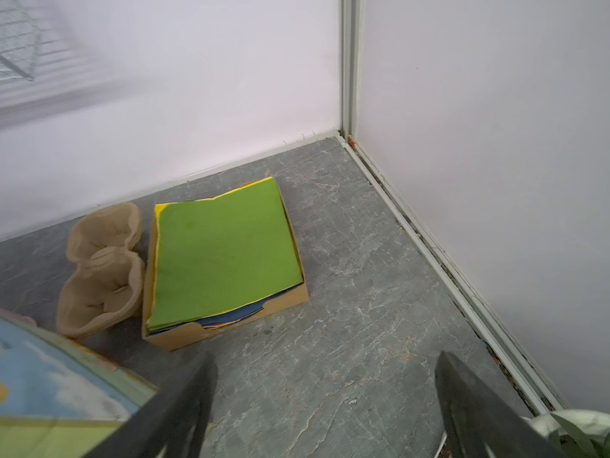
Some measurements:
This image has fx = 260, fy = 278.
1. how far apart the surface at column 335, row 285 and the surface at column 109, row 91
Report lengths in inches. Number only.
19.0
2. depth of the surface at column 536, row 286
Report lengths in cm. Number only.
29.6
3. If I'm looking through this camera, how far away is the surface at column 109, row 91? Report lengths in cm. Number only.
45.2
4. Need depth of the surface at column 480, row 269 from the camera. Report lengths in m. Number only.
0.371
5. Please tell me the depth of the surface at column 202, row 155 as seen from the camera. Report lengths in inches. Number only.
23.0
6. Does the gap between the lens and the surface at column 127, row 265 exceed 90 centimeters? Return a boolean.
false
